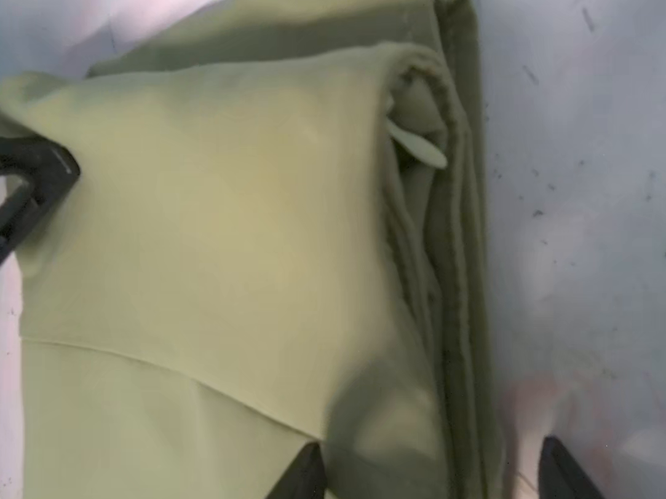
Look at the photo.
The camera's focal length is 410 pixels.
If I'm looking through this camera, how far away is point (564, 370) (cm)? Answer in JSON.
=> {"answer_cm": 8.6}
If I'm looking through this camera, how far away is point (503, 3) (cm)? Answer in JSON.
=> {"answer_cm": 8.4}
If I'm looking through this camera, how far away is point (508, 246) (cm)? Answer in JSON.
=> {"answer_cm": 9.0}
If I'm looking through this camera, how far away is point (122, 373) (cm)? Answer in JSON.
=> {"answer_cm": 18.1}
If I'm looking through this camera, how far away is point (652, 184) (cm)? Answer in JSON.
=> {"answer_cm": 7.0}
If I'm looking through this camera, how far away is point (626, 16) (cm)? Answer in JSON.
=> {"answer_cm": 6.9}
